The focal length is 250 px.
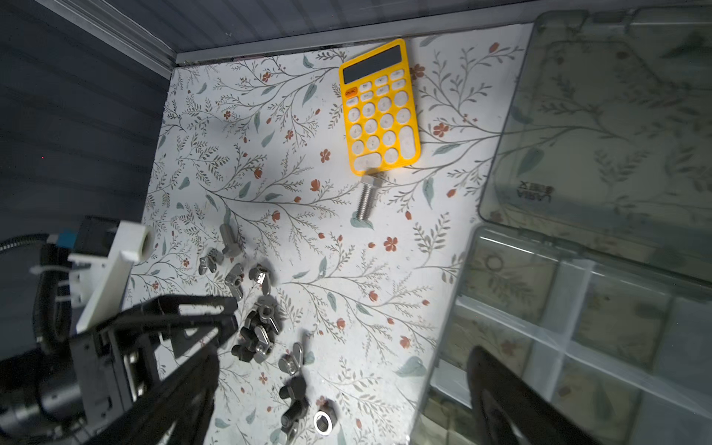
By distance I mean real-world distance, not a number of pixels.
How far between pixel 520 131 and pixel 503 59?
0.250 feet

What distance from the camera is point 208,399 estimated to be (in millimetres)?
84

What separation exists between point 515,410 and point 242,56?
0.539 meters

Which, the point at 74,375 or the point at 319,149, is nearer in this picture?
the point at 74,375

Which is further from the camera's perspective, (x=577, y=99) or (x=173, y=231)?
(x=173, y=231)

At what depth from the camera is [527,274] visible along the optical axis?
23.2 cm

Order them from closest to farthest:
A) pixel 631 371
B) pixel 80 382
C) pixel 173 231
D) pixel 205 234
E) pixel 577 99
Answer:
pixel 80 382 → pixel 631 371 → pixel 577 99 → pixel 205 234 → pixel 173 231

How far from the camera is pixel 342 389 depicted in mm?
296

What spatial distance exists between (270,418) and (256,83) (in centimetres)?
46.0

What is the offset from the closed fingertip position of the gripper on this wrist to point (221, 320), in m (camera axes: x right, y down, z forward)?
(-0.098, 0.029, 0.110)

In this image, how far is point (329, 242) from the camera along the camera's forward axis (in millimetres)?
323

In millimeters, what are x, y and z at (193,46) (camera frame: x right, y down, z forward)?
(-304, -325, 509)

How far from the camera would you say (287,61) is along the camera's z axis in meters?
0.384

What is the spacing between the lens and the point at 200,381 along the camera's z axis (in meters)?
0.078

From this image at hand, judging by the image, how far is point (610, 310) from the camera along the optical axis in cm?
20.7

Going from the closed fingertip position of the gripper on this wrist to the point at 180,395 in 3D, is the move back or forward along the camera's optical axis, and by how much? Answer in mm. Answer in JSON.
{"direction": "back", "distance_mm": 25}

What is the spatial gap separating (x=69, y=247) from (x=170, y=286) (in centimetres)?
26.7

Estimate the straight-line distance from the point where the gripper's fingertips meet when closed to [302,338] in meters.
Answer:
0.256

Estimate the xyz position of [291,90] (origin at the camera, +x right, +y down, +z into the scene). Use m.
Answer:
(-0.077, -0.177, 0.375)

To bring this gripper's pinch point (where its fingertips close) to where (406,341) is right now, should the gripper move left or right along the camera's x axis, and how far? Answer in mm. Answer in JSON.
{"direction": "right", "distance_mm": 70}

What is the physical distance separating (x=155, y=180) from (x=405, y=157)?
1.608 ft

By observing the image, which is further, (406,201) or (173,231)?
(173,231)

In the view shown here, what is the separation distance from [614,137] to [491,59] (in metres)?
0.130

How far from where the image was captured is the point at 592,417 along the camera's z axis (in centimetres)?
20.5

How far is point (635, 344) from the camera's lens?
0.653 ft

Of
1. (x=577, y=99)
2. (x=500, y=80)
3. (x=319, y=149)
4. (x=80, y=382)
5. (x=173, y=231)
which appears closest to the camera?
(x=80, y=382)

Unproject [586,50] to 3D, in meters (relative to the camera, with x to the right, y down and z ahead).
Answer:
(0.227, -0.144, 0.232)
